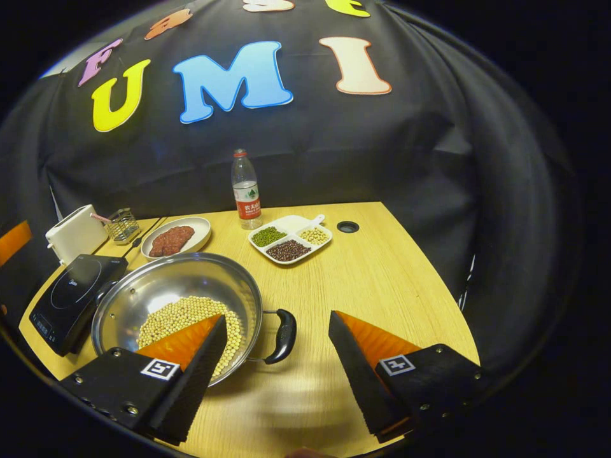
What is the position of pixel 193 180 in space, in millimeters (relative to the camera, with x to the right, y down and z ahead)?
(-355, -183, 573)

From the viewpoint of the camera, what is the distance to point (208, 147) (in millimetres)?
521

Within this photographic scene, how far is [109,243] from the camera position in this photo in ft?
1.527

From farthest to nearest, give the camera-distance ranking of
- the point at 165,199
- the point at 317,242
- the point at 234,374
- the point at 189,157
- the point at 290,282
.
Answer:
the point at 165,199 > the point at 189,157 > the point at 317,242 > the point at 290,282 > the point at 234,374

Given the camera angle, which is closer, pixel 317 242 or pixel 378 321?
pixel 378 321

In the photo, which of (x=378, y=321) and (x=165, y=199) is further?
(x=165, y=199)

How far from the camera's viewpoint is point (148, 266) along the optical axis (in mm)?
275

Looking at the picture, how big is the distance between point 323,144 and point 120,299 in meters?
0.623

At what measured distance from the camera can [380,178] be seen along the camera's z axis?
0.580 metres

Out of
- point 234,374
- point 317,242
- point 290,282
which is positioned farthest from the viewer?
point 317,242

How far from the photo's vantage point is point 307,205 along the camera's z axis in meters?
0.632

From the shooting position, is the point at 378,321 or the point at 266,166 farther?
the point at 266,166

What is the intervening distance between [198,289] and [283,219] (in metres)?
0.293

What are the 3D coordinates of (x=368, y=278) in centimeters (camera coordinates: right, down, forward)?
(11.2, 9.6, 33.9)

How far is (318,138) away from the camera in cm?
52.2

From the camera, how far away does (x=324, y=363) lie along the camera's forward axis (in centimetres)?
20.4

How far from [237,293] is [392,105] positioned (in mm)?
652

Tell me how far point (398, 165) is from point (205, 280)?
605 mm

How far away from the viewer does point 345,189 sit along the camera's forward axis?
60.3cm

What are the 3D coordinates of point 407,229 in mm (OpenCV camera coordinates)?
(347, -1, 637)

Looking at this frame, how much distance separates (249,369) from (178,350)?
0.170 meters

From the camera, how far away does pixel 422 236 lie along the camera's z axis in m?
0.622

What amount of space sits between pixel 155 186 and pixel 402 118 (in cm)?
84.0
